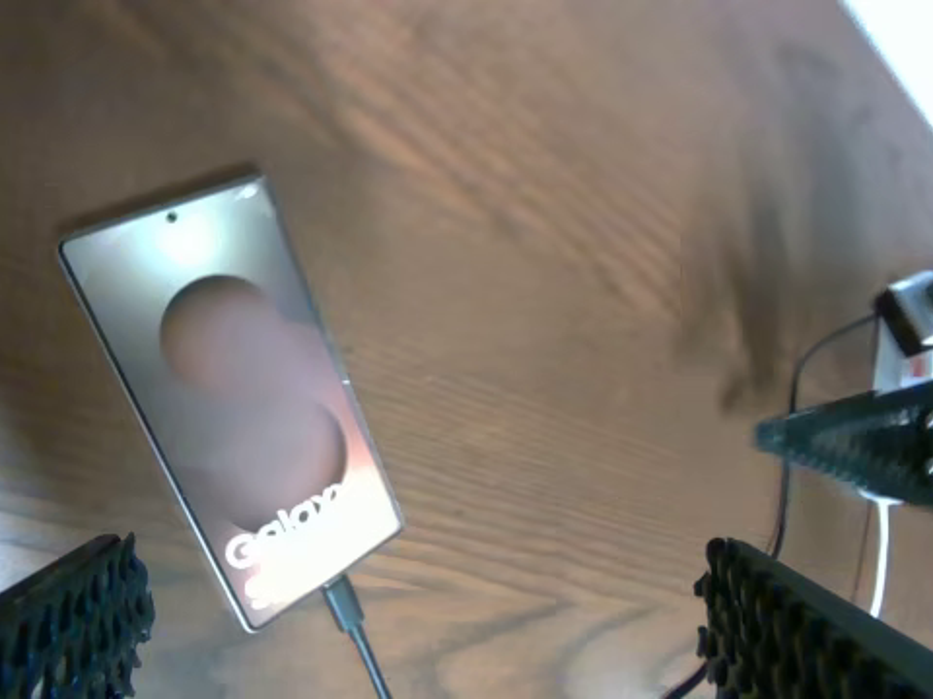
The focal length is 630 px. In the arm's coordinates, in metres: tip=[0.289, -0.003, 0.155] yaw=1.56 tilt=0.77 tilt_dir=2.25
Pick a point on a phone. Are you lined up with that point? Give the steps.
Phone: at (187, 280)
Spot straight below the gripper: (162, 441)
Gap right in the image ~ 0.007 m
Gap up in the image ~ 0.058 m
Image right, in the arm's axes = (cos(yaw), sin(yaw)) = (cos(1.56), sin(1.56)) = (0.011, 1.000)
Image up, in the arm's axes = (-sin(yaw), cos(yaw)) = (-1.000, 0.011)
Move = gap right * image right + gap up * image up = 0.007 * (0.011, 1.000) + 0.058 * (-1.000, 0.011) = (-0.058, 0.008) m
Goal = tip + move = (0.289, -0.003) + (-0.058, 0.008) = (0.231, 0.005) m
Length of the move = sqrt((-0.058)**2 + 0.008**2) = 0.059 m
Lined up (within 0.02 m)? 0.059 >= 0.02, so no
